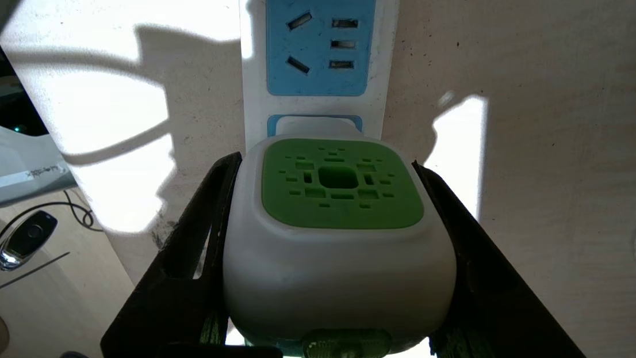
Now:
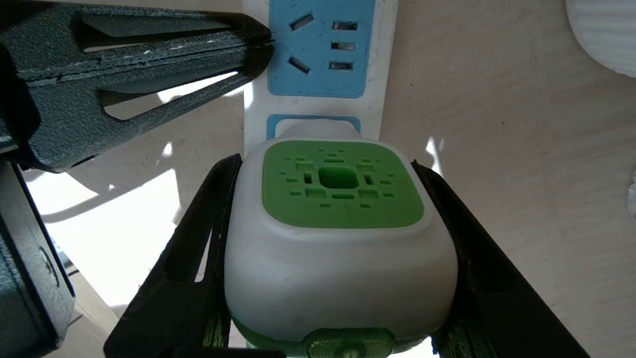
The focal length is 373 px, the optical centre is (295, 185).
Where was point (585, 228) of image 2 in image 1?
[591, 255]
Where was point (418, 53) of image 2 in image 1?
[499, 62]
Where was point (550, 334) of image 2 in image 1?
on the gripper
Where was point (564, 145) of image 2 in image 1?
[599, 176]
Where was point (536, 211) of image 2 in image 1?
[554, 232]
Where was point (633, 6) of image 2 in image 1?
out of view
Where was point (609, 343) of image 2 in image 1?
out of view
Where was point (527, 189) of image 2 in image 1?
[553, 211]
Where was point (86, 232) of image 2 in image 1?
[115, 175]
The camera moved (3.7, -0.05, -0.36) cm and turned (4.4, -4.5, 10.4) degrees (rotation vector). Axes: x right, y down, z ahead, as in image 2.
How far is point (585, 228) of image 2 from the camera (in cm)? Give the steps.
In image 1: (591, 255)
Lens distortion: small
Without the rotation = (591, 255) rotated by (-4.4, 4.5, -10.4) degrees = (658, 229)
Parallax in x = 658 − 585 = 73 px
Pixels from centre = 658 − 295 = 363 px
Depth = (focal length × move right − pixels from centre × move ahead) / parallax = (373 × 3.7 − 363 × (-0.36)) / 73 = (1380.1 − (-130.68)) / 73 = 1510.78 / 73 = 20.7 cm
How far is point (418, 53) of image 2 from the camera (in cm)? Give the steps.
In image 1: (499, 62)
Lens distortion: small
Without the rotation = (499, 62) rotated by (-4.4, 4.5, -10.4) degrees = (509, 50)
Parallax in x = 509 − 418 = 91 px
Pixels from centre = 509 − 295 = 214 px
Depth = (focal length × move right − pixels from centre × move ahead) / parallax = (373 × 3.7 − 214 × (-0.36)) / 91 = (1380.1 − (-77.04)) / 91 = 1457.14 / 91 = 16.0 cm
